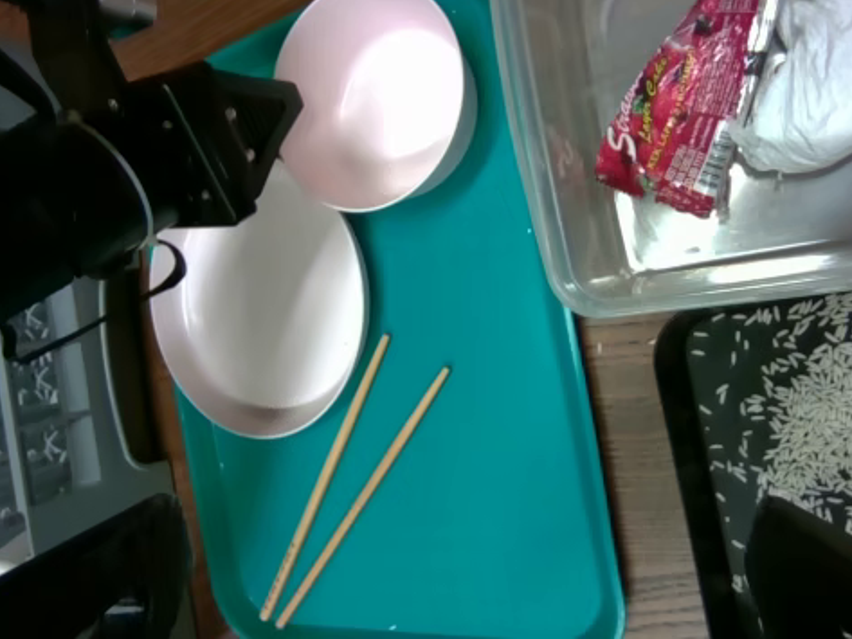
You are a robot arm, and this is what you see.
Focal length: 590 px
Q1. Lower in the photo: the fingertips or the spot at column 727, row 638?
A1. The spot at column 727, row 638 is lower in the photo.

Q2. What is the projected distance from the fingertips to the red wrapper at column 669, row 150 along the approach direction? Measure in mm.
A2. That'd be 205 millimeters.

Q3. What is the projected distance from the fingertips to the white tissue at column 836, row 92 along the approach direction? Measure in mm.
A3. That'd be 167 millimeters.

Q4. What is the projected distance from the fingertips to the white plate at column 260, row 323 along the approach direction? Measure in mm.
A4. That'd be 296 millimeters.

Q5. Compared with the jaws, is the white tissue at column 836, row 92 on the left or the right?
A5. Right.

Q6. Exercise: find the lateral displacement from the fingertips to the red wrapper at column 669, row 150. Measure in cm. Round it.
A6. Close to 9 centimeters to the right.

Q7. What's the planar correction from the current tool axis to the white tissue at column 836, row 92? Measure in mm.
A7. Go 142 millimeters to the right and 56 millimeters up.

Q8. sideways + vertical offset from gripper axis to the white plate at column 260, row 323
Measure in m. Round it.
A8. To center the white plate at column 260, row 323 on the tool axis, the gripper moves 0.15 meters to the left and 0.11 meters down.

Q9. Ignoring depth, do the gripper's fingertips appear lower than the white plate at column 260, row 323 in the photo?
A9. Yes.

